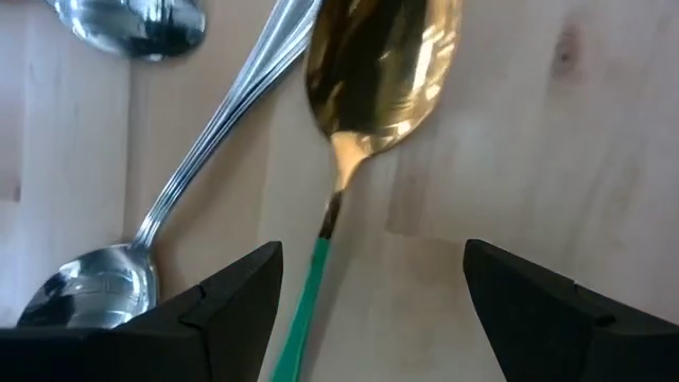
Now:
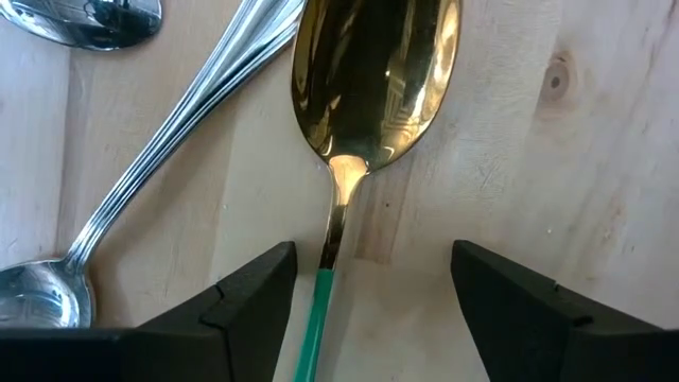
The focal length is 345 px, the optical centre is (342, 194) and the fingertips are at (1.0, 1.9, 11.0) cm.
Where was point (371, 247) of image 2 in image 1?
[400, 217]
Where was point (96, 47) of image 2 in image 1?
[148, 60]
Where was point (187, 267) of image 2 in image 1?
[234, 246]
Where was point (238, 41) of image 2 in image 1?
[266, 51]
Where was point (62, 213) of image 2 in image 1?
[128, 205]
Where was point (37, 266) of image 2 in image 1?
[110, 250]
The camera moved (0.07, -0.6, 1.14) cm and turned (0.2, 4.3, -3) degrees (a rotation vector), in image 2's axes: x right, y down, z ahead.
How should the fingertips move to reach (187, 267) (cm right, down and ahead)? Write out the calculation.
In image 1: (234, 246)
Lens distortion: small
Corrected for the turn = (234, 246) rotated by (-0.2, -4.3, 3) degrees = (202, 242)
Shift in y = 242 - 267 = -25 px
Pixels from centre = 242 - 194 = 48 px
Depth = (focal length * move down - pixels from centre * move ahead) / shift = (345 * (-0.6) - 48 * 1.14) / (-25) = (-207 - 54.72) / (-25) = -261.72 / (-25) = 10.5 cm
Right of the camera = (x - centre x) * depth / focal length = (187 - 342) * 10.5 / 345 = -4.7 cm
Down from the camera = (y - centre y) * depth / focal length = (267 - 194) * 10.5 / 345 = 2.2 cm
From the fingertips = (right, down, depth) - fingertips = (-4.7, 2.2, 10.5) - (1.0, 1.9, 11.0) = (-5.7, 0.3, -0.5) cm
If I closed now, would that point be between the fingertips? no
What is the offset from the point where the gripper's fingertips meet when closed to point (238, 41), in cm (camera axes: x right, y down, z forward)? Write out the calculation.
In image 1: (266, 51)
Lens distortion: small, but there's too little parallax to triangulate reliably
Depth ≈ 9.8 cm
Right of the camera = (x - centre x) * depth / focal length = (238 - 342) * 9.8 / 345 = -3.0 cm
Down from the camera = (y - centre y) * depth / focal length = (41 - 194) * 9.8 / 345 = -4.3 cm
From the fingertips = (right, down, depth) - fingertips = (-3.0, -4.3, 9.8) - (1.0, 1.9, 11.0) = (-4.0, -6.2, -1.2) cm
If I closed now, would that point be between the fingertips? no
